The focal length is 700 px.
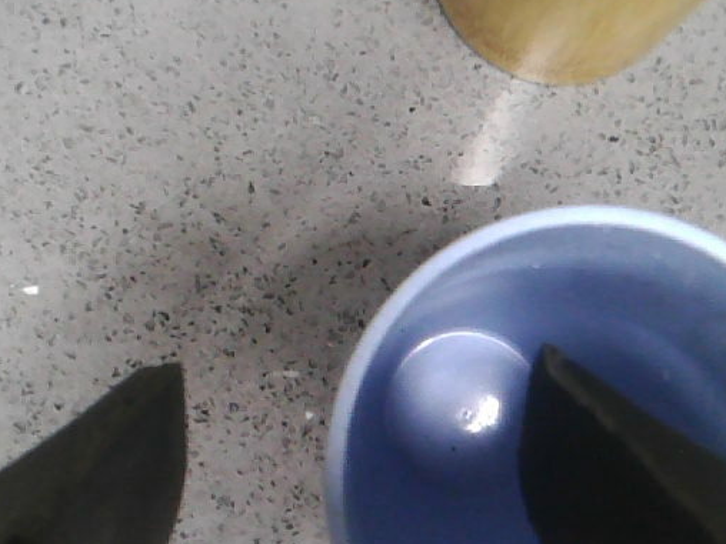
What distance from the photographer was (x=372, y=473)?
0.472 feet

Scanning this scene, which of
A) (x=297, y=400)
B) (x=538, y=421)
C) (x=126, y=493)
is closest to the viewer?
(x=126, y=493)

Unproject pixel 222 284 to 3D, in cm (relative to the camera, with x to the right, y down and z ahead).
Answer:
(-4.1, 0.4, 20.4)

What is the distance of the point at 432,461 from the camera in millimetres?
191

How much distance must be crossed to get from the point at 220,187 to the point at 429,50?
0.077 m

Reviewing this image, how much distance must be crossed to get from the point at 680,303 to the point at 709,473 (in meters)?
0.047

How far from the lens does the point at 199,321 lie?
20.3 centimetres

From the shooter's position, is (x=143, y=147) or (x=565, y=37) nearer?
(x=565, y=37)

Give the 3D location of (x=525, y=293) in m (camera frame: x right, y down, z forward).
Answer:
(0.035, 0.005, 0.153)

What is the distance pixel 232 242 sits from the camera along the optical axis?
0.676 feet

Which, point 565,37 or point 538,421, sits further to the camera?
point 565,37

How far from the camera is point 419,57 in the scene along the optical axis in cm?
21.4

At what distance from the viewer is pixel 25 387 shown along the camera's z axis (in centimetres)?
19.9

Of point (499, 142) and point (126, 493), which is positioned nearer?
point (126, 493)

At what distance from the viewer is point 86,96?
8.25 inches

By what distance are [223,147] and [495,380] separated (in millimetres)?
104

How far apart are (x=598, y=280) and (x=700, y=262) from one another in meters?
0.026

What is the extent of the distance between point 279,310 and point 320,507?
0.184 feet

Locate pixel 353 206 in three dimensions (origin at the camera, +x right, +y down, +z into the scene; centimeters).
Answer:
(-0.3, -2.0, 20.9)

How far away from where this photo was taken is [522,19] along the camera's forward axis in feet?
0.596

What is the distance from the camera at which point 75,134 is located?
0.208 meters

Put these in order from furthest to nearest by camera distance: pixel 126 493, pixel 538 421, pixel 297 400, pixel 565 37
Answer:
1. pixel 297 400
2. pixel 565 37
3. pixel 538 421
4. pixel 126 493

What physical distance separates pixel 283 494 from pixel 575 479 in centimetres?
11.6
